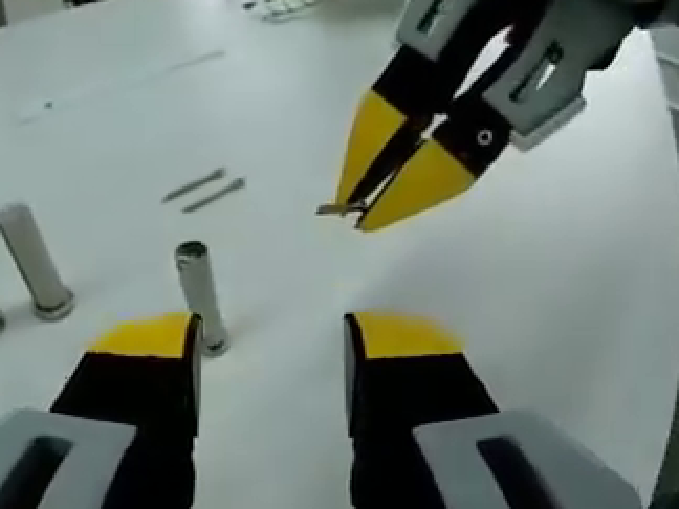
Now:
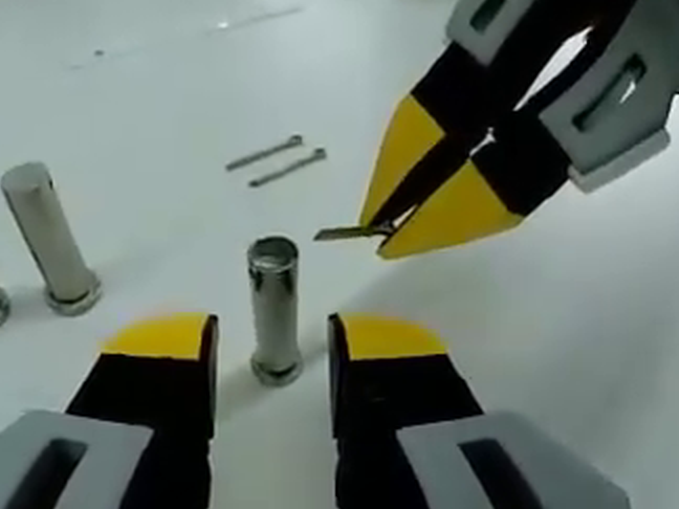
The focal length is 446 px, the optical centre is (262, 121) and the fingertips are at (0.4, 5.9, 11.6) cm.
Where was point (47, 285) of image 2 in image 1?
[33, 299]
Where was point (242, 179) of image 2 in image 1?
[176, 207]
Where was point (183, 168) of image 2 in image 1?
[128, 202]
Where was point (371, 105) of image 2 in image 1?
[301, 131]
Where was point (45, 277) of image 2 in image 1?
[31, 292]
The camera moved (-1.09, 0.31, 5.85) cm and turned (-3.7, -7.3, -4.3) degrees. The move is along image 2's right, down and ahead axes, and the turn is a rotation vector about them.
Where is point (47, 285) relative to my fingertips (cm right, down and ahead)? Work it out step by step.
Same point in image 1: (33, 299)
Lens distortion: too large to triangulate
Estimated depth ~ 16.2 cm
Right of the camera ~ -9.0 cm
Down from the camera ~ 6.9 cm
From the fingertips = (right, down, depth) - fingertips = (-9.0, 6.9, 16.2) - (0.4, 5.9, 11.6) = (-9.4, 1.0, 4.6) cm
Between the fingers? no
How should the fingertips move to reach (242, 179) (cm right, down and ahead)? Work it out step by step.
Same point in image 1: (176, 207)
Lens distortion: too large to triangulate
Estimated depth ~ 24.7 cm
Right of the camera = (x - centre x) * depth / focal length = (242 - 262) * 24.7 / 446 = -1.1 cm
Down from the camera = (y - centre y) * depth / focal length = (179 - 121) * 24.7 / 446 = 3.2 cm
From the fingertips = (right, down, depth) - fingertips = (-1.1, 3.2, 24.7) - (0.4, 5.9, 11.6) = (-1.5, -2.7, 13.1) cm
Between the fingers? no
